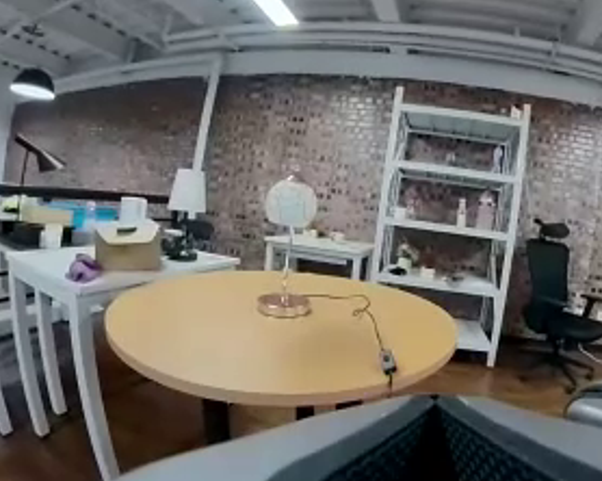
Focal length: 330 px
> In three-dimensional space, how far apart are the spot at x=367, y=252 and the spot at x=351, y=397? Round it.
2.1 m.
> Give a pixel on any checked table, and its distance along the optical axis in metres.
I don't see the checked table anywhere in the frame.
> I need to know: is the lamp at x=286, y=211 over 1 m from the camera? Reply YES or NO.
NO.
